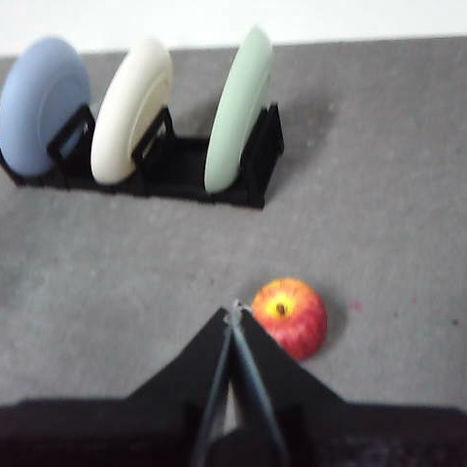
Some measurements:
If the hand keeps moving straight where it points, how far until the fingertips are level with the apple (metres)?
0.225 m

